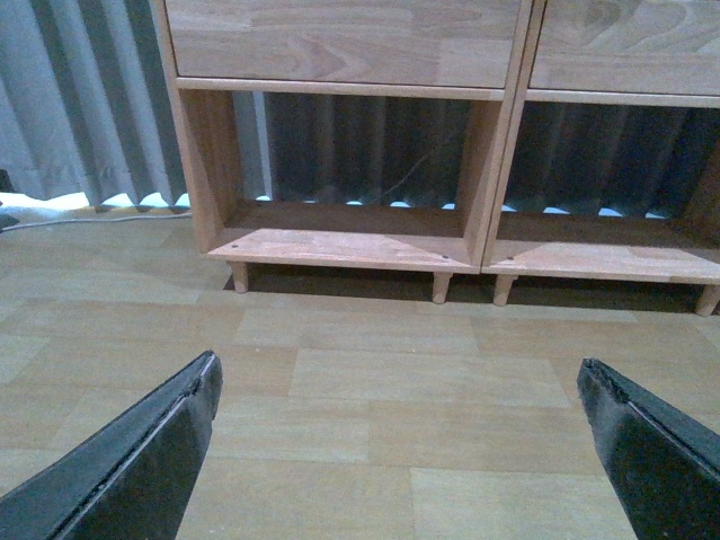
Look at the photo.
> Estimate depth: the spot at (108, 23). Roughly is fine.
106 cm
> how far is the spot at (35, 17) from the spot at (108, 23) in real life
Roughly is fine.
16 cm
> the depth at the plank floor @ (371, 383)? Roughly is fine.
82 cm
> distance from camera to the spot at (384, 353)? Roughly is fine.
90 cm
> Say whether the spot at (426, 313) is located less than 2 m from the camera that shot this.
yes
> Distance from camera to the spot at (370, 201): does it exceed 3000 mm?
no
